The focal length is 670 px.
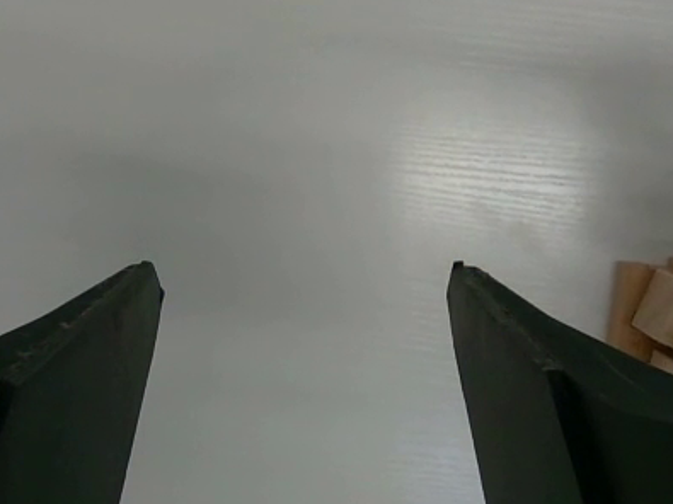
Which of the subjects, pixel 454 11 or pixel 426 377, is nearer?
pixel 454 11

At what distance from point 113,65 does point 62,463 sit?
0.267 m

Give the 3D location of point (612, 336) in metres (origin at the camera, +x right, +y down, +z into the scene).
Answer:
(0.136, 0.041, 0.334)

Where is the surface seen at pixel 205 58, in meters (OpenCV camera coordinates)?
(-0.065, -0.096, 0.323)

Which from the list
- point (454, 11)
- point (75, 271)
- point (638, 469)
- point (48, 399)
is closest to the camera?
point (638, 469)

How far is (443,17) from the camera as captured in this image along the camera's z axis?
31.7cm

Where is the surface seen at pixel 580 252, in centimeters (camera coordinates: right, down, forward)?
(12.1, 0.0, 33.3)

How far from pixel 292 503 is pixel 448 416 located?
9.3cm

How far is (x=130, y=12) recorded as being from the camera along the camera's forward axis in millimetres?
320

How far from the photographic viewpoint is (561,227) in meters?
0.331

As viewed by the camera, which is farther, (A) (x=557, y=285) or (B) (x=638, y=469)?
(A) (x=557, y=285)

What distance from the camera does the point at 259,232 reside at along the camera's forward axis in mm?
335

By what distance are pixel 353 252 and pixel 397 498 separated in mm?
130

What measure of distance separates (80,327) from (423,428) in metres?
0.269

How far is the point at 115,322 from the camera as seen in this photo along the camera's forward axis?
12.0cm

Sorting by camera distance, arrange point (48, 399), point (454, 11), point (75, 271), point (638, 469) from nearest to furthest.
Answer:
point (638, 469) < point (48, 399) < point (454, 11) < point (75, 271)

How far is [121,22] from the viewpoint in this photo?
321 mm

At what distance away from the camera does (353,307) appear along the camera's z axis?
340mm

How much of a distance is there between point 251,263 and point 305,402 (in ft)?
0.252

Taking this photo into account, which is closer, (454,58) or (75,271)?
(454,58)

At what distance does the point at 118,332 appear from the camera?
122mm

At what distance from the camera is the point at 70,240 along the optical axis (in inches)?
13.33
